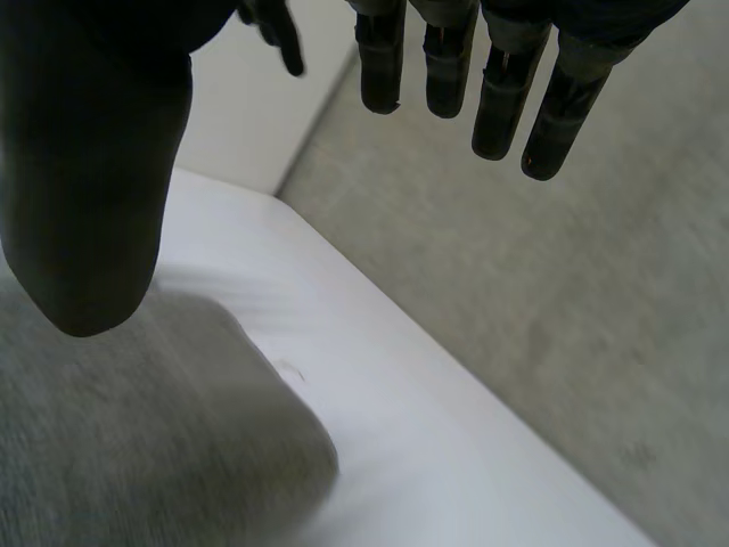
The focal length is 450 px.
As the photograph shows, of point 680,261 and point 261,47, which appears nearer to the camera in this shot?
point 680,261

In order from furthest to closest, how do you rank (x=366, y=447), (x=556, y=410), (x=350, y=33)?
(x=350, y=33) → (x=556, y=410) → (x=366, y=447)

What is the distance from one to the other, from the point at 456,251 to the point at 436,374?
20.5 centimetres

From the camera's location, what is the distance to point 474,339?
69.2cm

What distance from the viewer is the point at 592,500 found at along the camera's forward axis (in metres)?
0.55

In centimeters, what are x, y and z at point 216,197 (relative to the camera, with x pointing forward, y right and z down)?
(76.4, -24.4, -12.3)

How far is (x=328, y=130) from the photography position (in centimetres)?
90.8

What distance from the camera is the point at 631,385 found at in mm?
565

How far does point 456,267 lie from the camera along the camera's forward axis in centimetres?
72.1

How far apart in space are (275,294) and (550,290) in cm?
38.4

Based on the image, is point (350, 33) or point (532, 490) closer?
point (532, 490)

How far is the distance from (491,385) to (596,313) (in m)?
0.18

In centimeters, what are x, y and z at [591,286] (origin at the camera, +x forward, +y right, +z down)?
(60.1, 31.1, 2.3)

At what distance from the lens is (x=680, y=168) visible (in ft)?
1.82

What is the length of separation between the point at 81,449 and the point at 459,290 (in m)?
0.56

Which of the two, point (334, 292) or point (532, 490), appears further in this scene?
point (334, 292)

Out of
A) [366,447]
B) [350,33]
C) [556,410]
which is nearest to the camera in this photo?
[366,447]

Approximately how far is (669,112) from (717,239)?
0.567 ft

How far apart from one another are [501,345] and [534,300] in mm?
83

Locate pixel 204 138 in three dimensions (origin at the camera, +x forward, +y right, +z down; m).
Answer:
(0.779, -0.272, -0.229)

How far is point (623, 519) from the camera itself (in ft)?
1.79

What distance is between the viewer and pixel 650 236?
1.859ft

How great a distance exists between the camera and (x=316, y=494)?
33.2 centimetres
